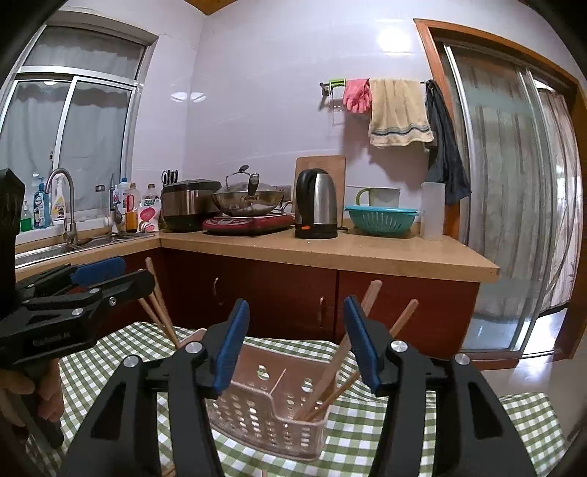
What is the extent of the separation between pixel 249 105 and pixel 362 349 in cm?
146.2

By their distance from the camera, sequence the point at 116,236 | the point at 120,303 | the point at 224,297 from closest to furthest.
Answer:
1. the point at 120,303
2. the point at 224,297
3. the point at 116,236

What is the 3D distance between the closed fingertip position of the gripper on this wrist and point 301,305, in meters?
0.49

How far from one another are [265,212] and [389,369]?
865 millimetres

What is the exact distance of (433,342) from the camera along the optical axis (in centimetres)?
47.5

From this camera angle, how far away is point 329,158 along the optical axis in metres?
1.04

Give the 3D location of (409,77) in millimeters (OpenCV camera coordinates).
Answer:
(584, -872, 794)

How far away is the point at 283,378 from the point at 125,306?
0.78m

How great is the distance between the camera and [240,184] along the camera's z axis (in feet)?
2.69

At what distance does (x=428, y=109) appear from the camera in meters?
0.74

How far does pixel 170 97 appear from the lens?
1.23 meters

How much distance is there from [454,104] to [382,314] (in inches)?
46.55

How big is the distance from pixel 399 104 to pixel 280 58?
2.696ft

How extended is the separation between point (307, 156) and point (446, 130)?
0.71 metres

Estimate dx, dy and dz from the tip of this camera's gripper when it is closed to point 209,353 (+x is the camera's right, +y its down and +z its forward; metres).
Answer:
(-0.036, 0.006, -0.050)

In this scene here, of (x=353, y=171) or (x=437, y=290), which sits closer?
(x=437, y=290)

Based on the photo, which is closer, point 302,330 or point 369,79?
point 302,330

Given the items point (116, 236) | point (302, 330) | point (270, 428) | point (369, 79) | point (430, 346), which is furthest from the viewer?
point (116, 236)

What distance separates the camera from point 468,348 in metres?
1.09

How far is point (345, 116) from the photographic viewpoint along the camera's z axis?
98.2 centimetres

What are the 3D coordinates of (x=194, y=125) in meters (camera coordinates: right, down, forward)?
(-0.752, -0.912, 1.379)

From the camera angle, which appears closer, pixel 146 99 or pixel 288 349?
pixel 288 349

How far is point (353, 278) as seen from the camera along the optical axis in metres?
0.53

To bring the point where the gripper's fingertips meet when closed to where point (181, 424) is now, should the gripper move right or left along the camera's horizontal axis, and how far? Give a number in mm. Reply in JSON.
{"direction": "left", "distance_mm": 34}

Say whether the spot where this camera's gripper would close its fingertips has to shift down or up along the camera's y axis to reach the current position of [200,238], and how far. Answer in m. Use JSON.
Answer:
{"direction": "up", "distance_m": 0.071}

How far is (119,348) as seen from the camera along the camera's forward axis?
37.0 centimetres

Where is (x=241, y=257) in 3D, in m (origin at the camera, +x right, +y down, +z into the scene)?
(-0.155, 0.029, 0.640)
